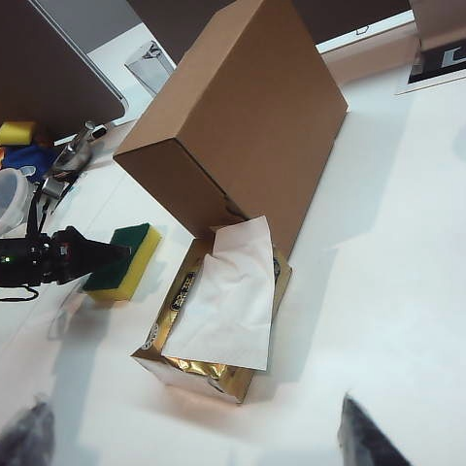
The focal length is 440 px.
the box near (235, 116) forward distance from tips along the gripper's axis (mm)	319
tool tip to the tissue pack near (216, 321) along axis (mm)	204
